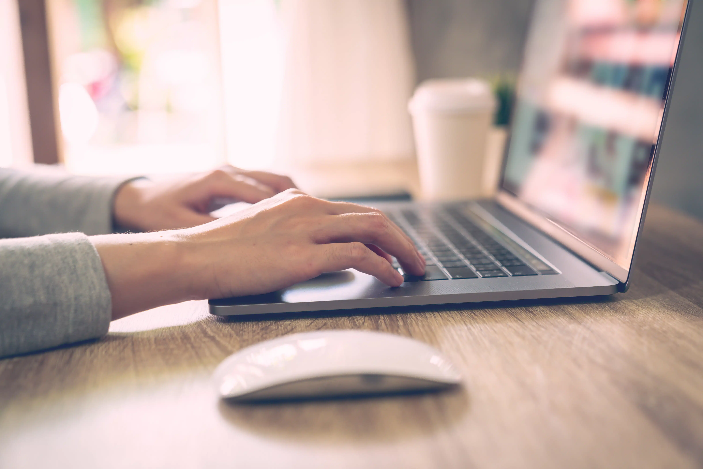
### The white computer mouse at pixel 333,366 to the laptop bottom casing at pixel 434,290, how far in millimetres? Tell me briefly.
114 millimetres

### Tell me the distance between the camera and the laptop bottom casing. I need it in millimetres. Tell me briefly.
Close to 381 millimetres.

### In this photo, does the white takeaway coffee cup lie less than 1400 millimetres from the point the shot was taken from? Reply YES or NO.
YES

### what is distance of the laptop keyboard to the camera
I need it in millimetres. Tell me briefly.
463 millimetres, roughly.

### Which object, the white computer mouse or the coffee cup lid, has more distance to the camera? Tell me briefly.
The more distant is the coffee cup lid.

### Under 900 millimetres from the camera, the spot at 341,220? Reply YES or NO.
YES

